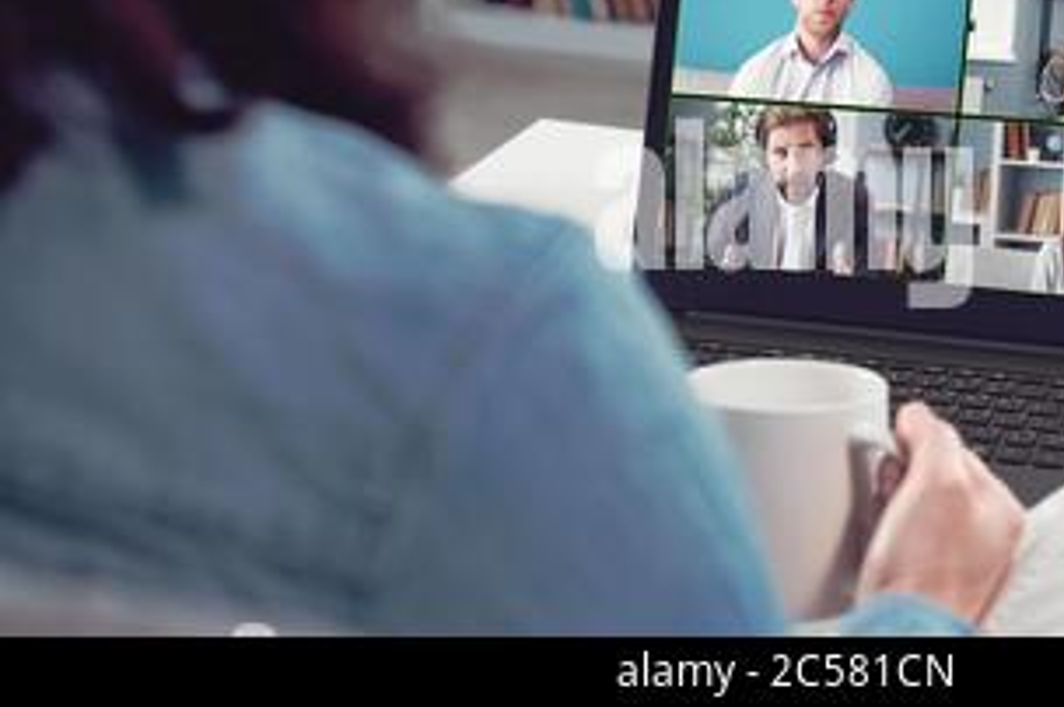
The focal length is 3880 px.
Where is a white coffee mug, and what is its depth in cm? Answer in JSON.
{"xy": [806, 467], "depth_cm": 169.7}
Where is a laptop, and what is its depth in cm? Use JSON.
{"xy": [981, 162], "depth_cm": 203.5}
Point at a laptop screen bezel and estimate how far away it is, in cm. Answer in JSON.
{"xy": [999, 302], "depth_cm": 206.1}
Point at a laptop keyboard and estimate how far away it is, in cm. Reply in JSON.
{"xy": [1009, 407], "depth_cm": 201.0}
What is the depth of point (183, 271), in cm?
142.4
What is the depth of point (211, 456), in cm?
143.6
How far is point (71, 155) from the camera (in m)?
1.428
